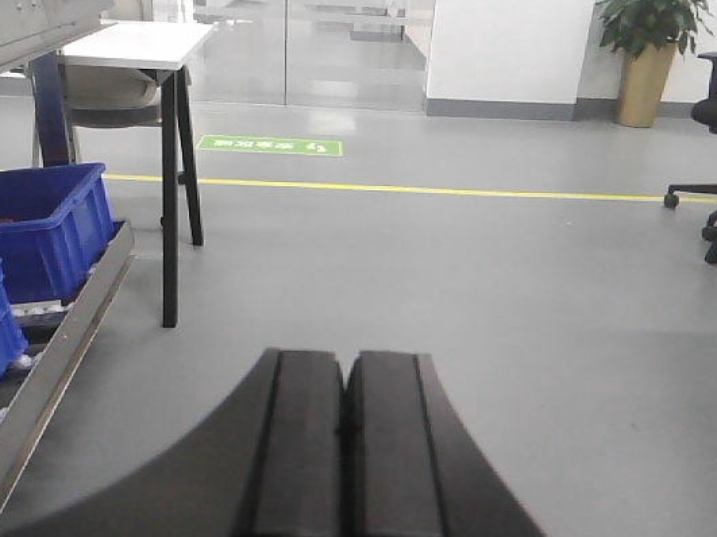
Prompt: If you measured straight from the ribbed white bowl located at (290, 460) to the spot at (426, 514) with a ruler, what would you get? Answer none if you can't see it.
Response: none

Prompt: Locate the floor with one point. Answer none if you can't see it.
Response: (523, 312)

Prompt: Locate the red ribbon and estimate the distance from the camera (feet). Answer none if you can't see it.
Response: none

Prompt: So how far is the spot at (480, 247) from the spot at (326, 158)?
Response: Approximately 4.2ft

